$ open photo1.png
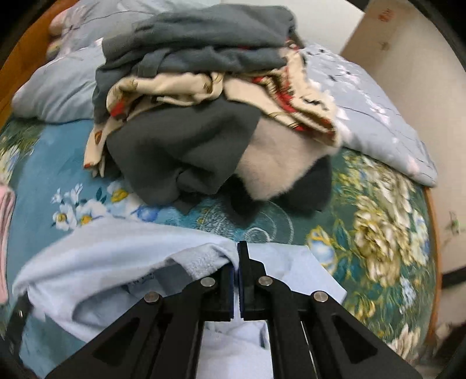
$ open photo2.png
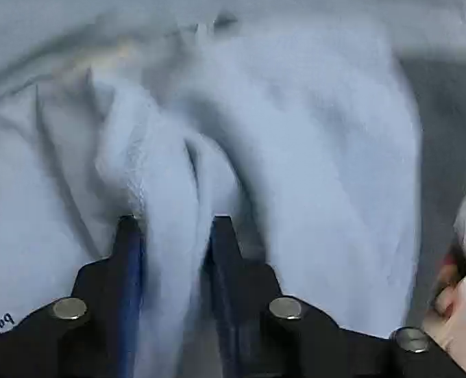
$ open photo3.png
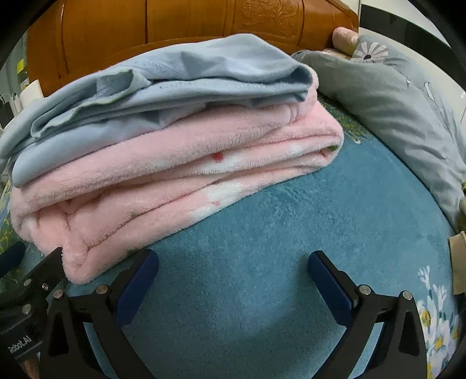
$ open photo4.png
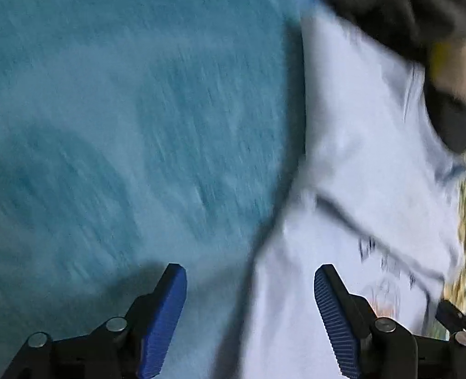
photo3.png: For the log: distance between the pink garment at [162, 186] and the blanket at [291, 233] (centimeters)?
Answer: 10.2
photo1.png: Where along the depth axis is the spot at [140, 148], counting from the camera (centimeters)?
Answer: 16.9
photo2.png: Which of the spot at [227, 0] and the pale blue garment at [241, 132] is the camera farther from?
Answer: spot at [227, 0]
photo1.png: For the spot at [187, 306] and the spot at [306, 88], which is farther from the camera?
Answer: spot at [306, 88]
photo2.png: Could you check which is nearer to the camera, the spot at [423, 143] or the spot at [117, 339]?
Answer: spot at [117, 339]
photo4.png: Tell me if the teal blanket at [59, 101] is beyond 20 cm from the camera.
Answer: No.
